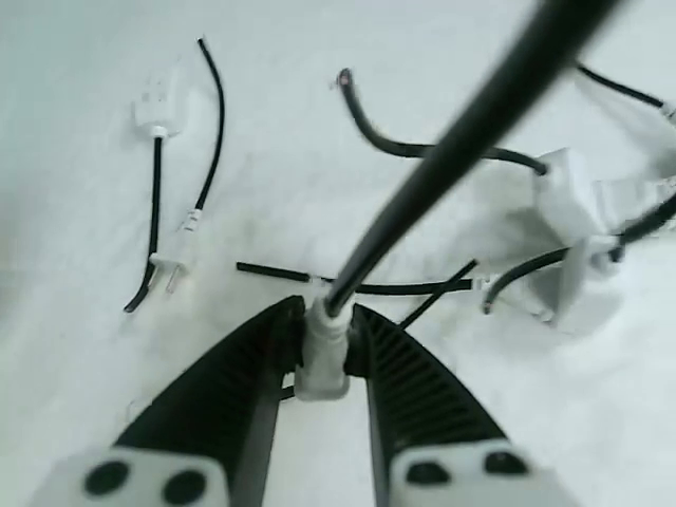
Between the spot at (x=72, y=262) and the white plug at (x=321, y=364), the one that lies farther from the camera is the spot at (x=72, y=262).
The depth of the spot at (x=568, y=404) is 213 millimeters.
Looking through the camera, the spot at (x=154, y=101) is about 327 millimeters away.
